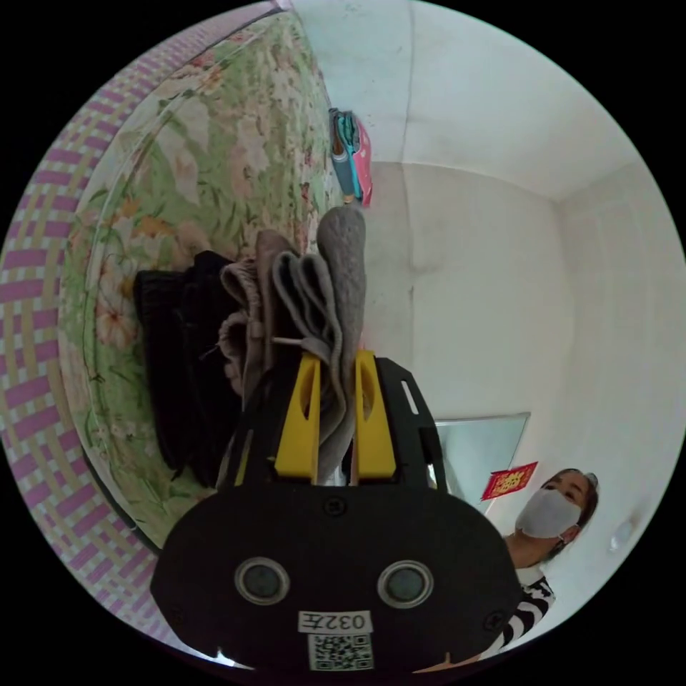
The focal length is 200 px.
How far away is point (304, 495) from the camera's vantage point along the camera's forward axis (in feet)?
0.156

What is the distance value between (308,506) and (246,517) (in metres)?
0.018

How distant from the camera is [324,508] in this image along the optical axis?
0.148 ft

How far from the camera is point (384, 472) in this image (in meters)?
0.061

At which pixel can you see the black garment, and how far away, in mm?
[179,357], 120 mm

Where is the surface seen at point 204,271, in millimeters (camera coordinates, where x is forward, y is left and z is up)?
(140, 121, 68)

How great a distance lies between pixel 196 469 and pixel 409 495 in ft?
0.622

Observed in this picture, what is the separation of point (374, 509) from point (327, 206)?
30.92 inches

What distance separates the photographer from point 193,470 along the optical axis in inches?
5.26

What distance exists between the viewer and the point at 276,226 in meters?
0.295

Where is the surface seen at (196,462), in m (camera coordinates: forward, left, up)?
(0.133, 0.133, -0.100)

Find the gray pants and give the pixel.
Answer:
(336, 279)

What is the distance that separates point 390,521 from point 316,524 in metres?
0.020

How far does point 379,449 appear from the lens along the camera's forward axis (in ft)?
0.225

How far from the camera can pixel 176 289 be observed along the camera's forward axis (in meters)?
0.118

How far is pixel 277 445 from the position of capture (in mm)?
67
